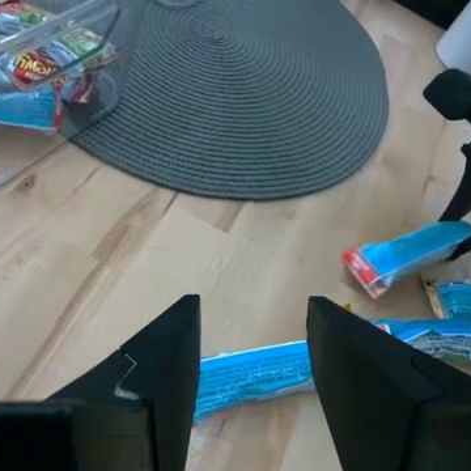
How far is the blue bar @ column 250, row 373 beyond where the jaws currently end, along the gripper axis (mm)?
91
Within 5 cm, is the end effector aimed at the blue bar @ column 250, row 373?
no
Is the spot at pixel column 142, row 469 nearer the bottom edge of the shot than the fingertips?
yes
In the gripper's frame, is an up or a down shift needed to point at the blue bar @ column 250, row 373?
down
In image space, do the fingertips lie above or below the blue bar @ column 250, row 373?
above
